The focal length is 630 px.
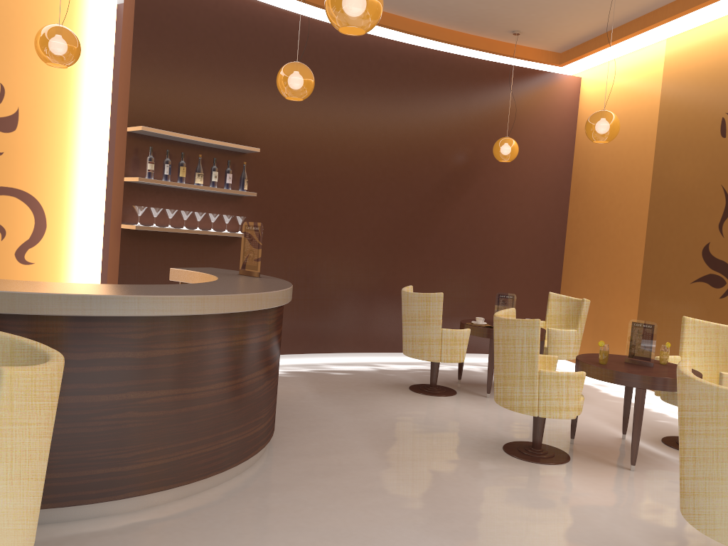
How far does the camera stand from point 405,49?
24.4ft

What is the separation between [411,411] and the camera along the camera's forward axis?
17.9ft

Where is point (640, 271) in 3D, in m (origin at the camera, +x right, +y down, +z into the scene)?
(3.06, -0.02, 6.98)

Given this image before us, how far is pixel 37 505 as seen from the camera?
2.02 m

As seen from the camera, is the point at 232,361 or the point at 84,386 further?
the point at 232,361

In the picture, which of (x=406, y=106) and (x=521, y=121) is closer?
(x=406, y=106)

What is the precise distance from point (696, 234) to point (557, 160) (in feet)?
7.94

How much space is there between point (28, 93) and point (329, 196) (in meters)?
3.11

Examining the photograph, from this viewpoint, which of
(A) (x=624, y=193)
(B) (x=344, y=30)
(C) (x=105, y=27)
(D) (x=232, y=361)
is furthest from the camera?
(A) (x=624, y=193)

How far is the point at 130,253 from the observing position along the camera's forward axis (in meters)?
5.78

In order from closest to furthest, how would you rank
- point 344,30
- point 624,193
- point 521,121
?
point 344,30, point 624,193, point 521,121

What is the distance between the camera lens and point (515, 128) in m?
8.05

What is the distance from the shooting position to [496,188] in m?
8.04

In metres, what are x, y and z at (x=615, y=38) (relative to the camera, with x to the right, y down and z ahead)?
(2.77, -2.59, 6.96)

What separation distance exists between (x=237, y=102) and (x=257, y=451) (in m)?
3.86

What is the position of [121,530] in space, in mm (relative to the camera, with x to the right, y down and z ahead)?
(-1138, 1208, 2963)

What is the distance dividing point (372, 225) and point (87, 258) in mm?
3108

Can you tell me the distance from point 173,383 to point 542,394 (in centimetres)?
242

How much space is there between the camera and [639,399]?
14.3 feet

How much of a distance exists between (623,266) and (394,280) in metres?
2.64

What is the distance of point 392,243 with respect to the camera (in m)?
7.59

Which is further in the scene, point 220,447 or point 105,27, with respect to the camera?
point 105,27

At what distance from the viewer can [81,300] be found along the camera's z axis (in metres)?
2.87
